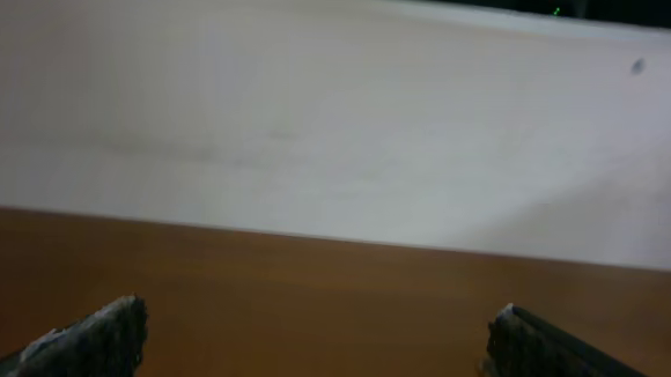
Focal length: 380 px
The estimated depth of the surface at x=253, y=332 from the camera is 39.9 cm.
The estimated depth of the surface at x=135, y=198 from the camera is 60.7 cm.
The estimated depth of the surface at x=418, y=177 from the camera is 61.2 cm.
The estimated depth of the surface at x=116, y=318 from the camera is 8.0 cm.
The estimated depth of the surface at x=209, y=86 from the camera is 55.6 cm.
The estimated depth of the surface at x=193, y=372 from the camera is 34.0 cm.
